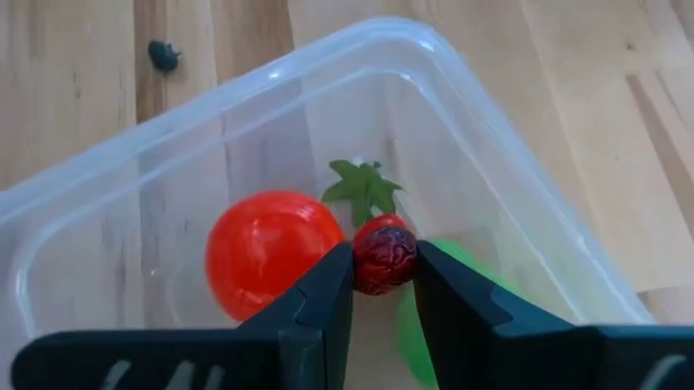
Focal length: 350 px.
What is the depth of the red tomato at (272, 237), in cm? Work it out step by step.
Physical size ≈ 4.9 cm
Edges: (210, 286), (318, 203)
Size in the image = √((318 − 210)² + (286 − 203)²) = 136 px
Depth = focal length × physical size / size in the image = 350 × 4.9 / 136 = 12.6 cm
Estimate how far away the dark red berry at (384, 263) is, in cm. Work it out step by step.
Physical size ≈ 1.8 cm
Edges: (384, 228), (384, 293)
Size in the image = 293 − 228 = 65 px
Depth = focal length × physical size / size in the image = 350 × 1.8 / 65 = 9.7 cm
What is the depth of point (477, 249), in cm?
17.1
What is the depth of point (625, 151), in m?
0.186
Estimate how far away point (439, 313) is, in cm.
8.0
